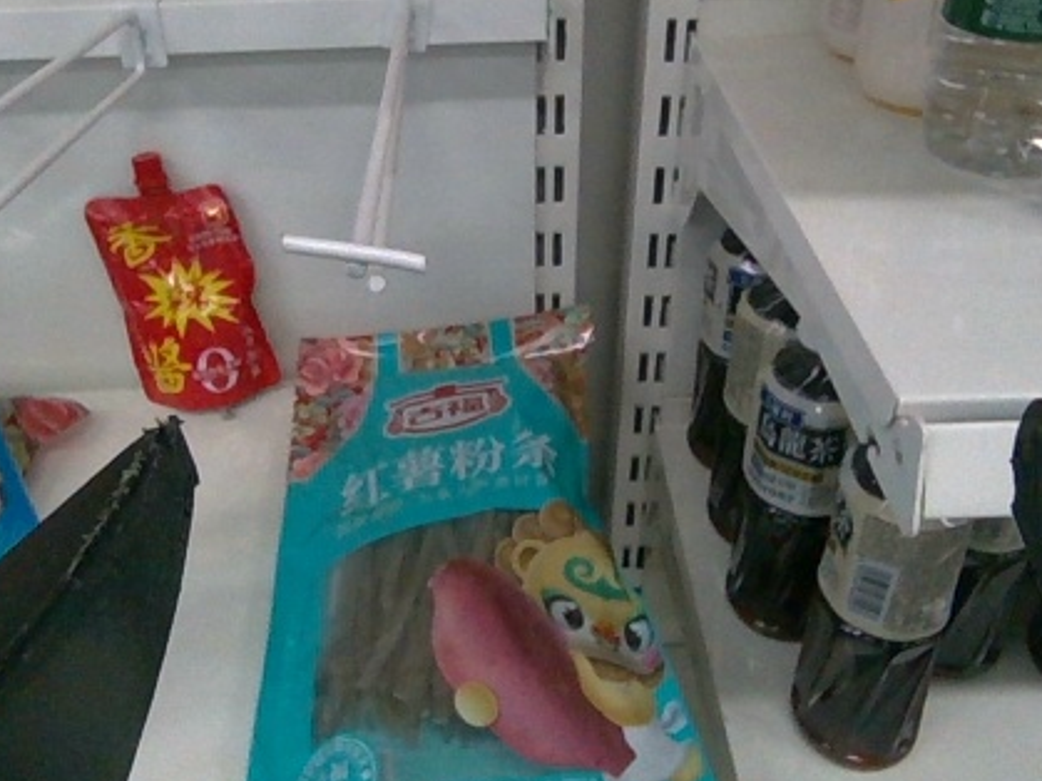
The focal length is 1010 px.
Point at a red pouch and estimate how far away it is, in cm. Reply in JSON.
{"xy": [172, 249], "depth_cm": 62.5}
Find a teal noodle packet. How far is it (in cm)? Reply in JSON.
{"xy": [466, 660], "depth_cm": 44.5}
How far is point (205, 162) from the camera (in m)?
0.612
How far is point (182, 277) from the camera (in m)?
0.633
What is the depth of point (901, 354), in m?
0.323
